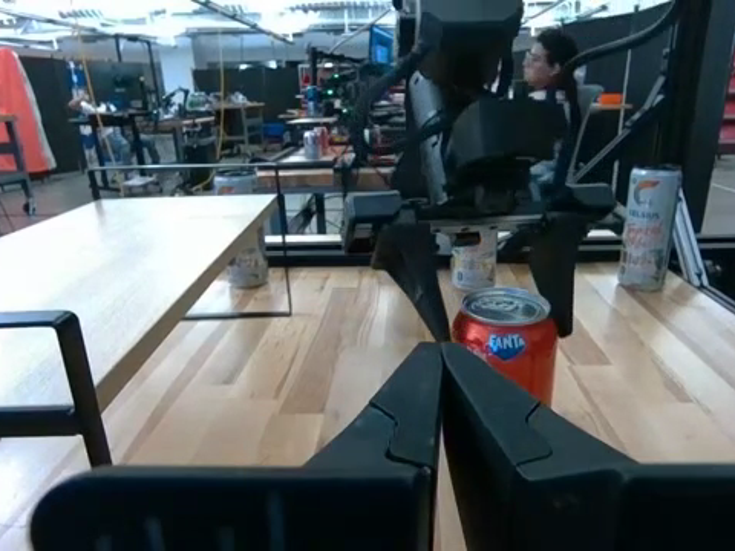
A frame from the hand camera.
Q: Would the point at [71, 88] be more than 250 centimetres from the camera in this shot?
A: yep
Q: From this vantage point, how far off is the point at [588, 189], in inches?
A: around 12.6 inches
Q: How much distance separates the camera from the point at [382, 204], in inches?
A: around 11.7 inches
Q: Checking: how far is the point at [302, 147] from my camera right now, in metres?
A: around 2.216 metres
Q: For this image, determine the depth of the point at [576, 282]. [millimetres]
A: around 662 millimetres
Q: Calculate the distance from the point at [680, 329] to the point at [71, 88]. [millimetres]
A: around 5212 millimetres
